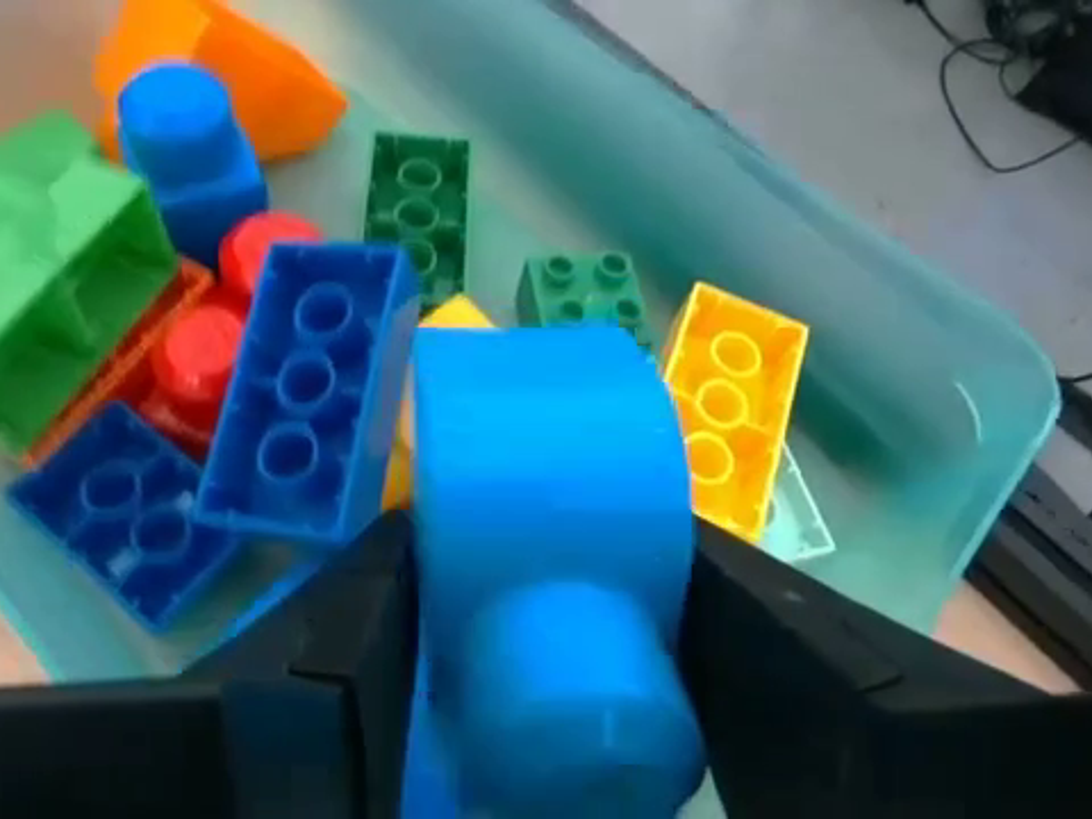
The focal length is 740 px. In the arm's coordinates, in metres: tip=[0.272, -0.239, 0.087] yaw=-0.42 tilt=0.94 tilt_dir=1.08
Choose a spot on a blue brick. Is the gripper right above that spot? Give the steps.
Blue brick: pixel (547, 535)
Spot straight below the gripper: (548, 540)
Gap right in the picture ≈ -0.005 m
Gap up in the picture ≈ -0.011 m
Picture right, in the arm's axes = (cos(yaw), sin(yaw)) = (cos(-0.42), sin(-0.42)) = (0.913, -0.408)
Picture up, in the arm's axes = (-sin(yaw), cos(yaw)) = (0.408, 0.913)
Move = gap right × picture right + gap up × picture up = -0.005 × (0.913, -0.408) + (-0.011) × (0.408, 0.913) = (-0.009, -0.008) m
New position = tip + move = (0.272, -0.239) + (-0.009, -0.008) = (0.263, -0.247) m
Distance to move = √((-0.009)² + (-0.008)²) = 0.012 m
Lined up (within 0.02 m)? 0.012 < 0.02, so yes
